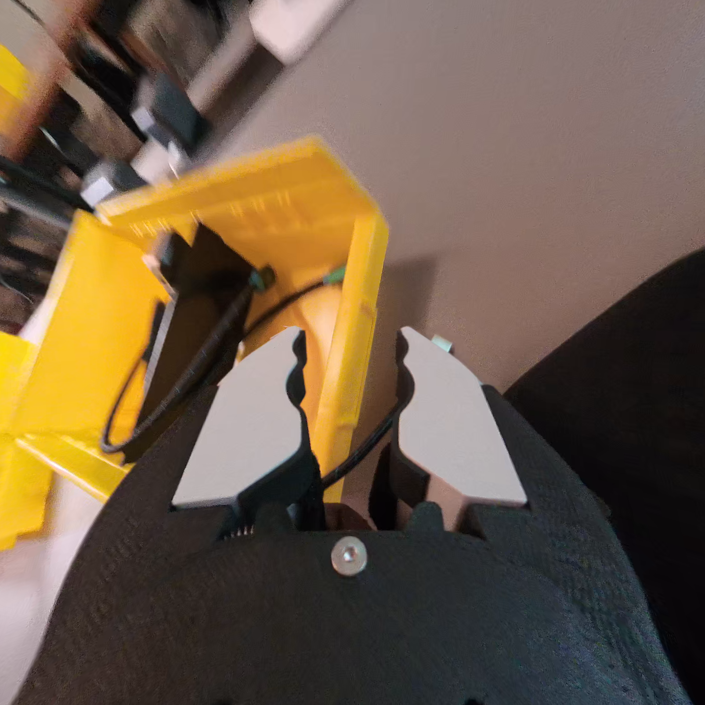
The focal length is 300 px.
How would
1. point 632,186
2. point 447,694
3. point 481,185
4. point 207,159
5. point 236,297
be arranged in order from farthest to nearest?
1. point 207,159
2. point 236,297
3. point 481,185
4. point 632,186
5. point 447,694

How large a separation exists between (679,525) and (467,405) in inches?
4.99

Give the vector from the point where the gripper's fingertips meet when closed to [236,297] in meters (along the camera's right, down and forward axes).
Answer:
(-0.106, -0.041, 0.129)

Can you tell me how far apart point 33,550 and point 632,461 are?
2.214ft

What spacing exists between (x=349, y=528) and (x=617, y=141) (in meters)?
0.287

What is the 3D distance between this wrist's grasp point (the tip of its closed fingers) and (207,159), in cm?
43.0

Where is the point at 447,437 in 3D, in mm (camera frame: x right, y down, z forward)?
(24, 22, 75)

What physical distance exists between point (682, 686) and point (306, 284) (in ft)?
1.003

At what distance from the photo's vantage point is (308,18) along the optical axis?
36.8 centimetres

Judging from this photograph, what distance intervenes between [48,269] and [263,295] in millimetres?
2372

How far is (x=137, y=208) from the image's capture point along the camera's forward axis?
9.83 inches

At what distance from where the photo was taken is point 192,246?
23.5cm

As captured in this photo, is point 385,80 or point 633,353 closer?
point 633,353

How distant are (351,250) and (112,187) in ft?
1.380

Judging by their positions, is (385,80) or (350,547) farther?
(385,80)

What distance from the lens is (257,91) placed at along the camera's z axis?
1.292 ft

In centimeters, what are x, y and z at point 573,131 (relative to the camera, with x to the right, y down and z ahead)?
(14.8, -14.8, 19.8)

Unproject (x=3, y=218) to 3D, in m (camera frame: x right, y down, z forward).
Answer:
(-1.627, -0.626, 1.381)

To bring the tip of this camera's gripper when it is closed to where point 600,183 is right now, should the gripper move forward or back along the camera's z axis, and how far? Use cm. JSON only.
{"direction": "forward", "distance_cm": 4.0}

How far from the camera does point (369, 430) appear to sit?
0.218 metres

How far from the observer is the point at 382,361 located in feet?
0.741

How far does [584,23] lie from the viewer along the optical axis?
21.1cm

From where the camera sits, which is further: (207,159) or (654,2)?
(207,159)

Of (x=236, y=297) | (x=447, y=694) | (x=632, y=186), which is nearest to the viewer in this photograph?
(x=447, y=694)

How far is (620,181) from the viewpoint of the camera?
0.179 m

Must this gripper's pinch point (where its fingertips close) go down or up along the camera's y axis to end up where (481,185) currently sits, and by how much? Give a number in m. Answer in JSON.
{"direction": "up", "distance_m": 0.115}

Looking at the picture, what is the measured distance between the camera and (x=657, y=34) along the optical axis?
7.39 inches
